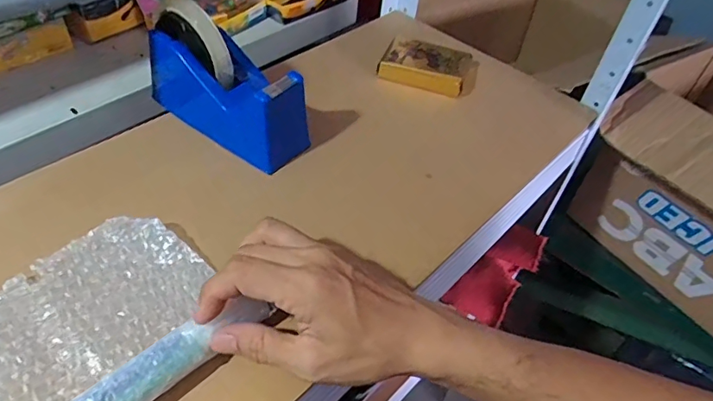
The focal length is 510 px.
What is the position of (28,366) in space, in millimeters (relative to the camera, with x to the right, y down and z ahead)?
(-200, 101, 310)

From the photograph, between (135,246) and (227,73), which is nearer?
(135,246)

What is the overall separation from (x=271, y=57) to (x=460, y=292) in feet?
1.547

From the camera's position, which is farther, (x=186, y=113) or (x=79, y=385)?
(x=186, y=113)

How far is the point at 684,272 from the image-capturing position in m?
0.648

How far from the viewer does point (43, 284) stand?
350 millimetres

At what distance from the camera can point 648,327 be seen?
0.771 m

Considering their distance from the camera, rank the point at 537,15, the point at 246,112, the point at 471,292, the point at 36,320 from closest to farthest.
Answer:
the point at 36,320 → the point at 246,112 → the point at 471,292 → the point at 537,15

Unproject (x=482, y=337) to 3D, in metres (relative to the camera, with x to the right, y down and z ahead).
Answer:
(0.081, 0.087, 0.325)

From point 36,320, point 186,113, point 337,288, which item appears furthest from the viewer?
point 186,113

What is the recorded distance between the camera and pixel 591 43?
0.879 metres

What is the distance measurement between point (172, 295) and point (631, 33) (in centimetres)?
48.4

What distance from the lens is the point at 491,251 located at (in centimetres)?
66.1

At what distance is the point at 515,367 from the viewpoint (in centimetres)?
31.4

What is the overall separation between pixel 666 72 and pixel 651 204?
0.205 metres

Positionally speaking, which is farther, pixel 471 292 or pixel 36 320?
pixel 471 292

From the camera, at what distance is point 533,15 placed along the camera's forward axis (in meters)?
0.944

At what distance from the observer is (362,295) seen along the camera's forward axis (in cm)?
30.9

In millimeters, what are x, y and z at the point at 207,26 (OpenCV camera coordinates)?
(-124, -145, 423)

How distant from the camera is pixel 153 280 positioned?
0.365 meters

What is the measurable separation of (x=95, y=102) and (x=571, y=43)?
0.780 m

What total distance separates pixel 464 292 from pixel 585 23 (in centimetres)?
54.0

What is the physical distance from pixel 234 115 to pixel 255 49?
0.417 metres
